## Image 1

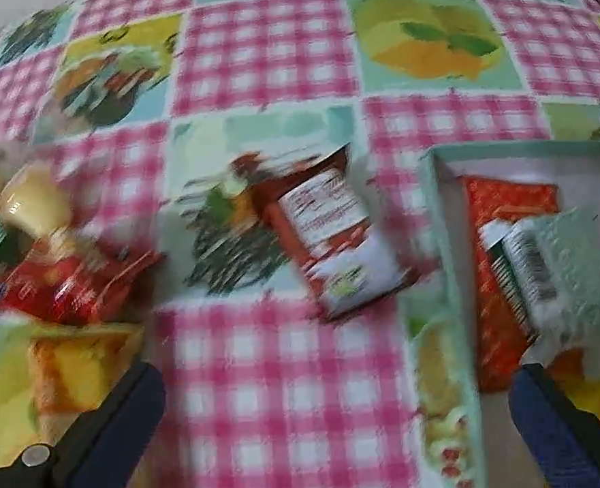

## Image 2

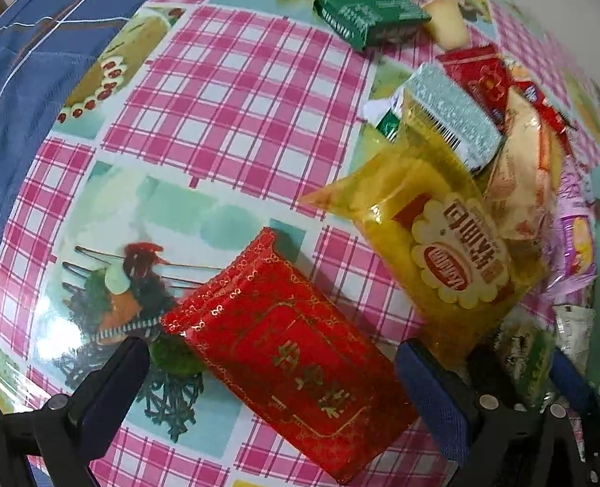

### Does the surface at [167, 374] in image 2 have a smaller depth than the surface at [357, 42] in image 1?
Yes

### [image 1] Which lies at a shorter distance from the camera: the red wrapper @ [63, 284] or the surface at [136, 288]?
The red wrapper @ [63, 284]

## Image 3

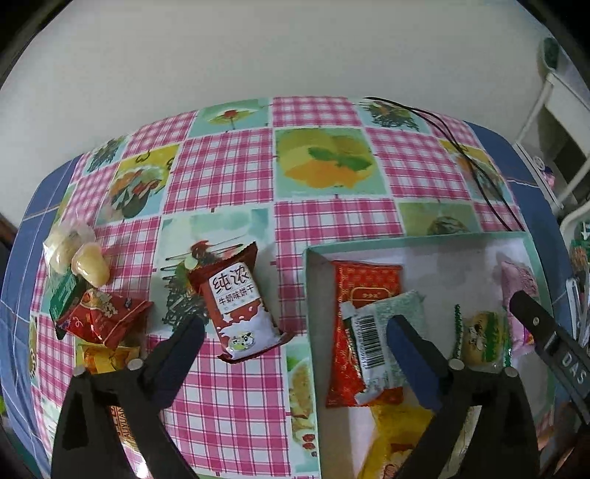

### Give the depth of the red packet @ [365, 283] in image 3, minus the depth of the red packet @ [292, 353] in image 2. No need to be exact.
6 cm

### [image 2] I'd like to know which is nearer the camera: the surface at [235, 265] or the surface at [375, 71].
The surface at [235, 265]

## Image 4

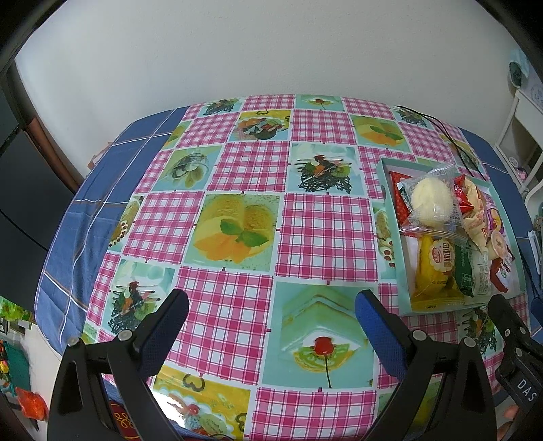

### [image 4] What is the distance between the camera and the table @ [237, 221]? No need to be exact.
About 28 cm

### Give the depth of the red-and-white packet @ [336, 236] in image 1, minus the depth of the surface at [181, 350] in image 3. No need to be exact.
11 cm

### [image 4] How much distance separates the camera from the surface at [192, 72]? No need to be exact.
About 42 cm

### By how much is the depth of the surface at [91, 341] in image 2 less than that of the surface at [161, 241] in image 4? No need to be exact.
18 cm

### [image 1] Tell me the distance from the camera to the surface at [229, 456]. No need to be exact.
About 18 cm

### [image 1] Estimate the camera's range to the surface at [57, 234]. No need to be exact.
About 18 cm

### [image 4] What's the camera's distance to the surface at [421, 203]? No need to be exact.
About 19 cm

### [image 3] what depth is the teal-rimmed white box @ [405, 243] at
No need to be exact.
About 17 cm

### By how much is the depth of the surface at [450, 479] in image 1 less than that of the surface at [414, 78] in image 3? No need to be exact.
10 cm

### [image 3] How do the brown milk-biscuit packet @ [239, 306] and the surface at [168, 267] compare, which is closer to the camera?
The brown milk-biscuit packet @ [239, 306]

